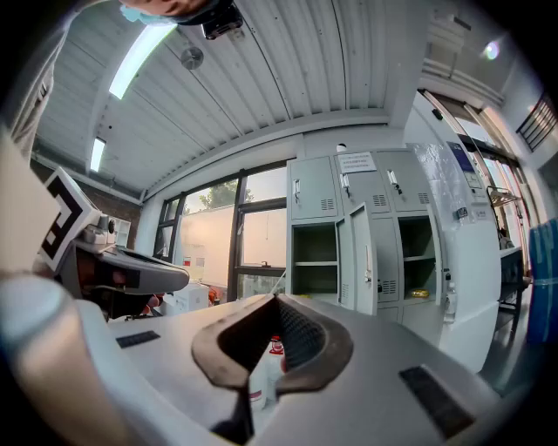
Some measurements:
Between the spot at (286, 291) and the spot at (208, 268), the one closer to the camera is the spot at (286, 291).
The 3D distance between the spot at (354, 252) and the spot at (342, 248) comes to five inches.
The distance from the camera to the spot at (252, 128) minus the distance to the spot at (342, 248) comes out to forty inches.
